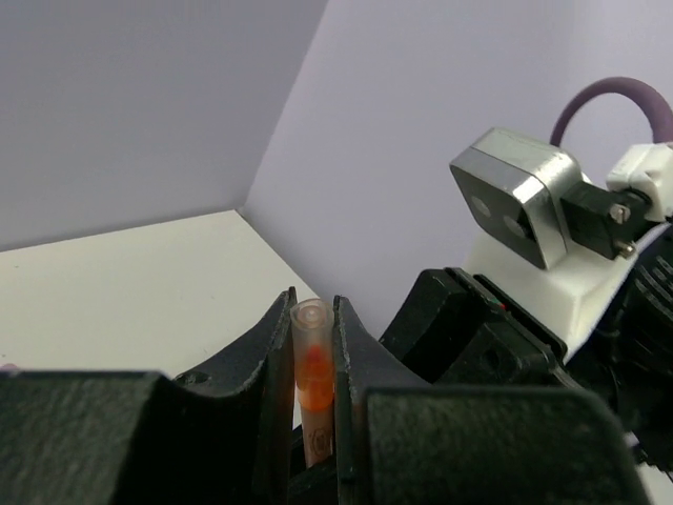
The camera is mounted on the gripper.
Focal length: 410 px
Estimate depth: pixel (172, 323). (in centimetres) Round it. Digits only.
66
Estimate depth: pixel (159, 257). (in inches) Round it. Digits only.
30
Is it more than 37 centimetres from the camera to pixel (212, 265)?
Yes.
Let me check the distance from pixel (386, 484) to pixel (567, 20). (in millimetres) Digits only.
701
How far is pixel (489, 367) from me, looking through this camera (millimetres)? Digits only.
138
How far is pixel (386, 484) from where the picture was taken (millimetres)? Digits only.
32
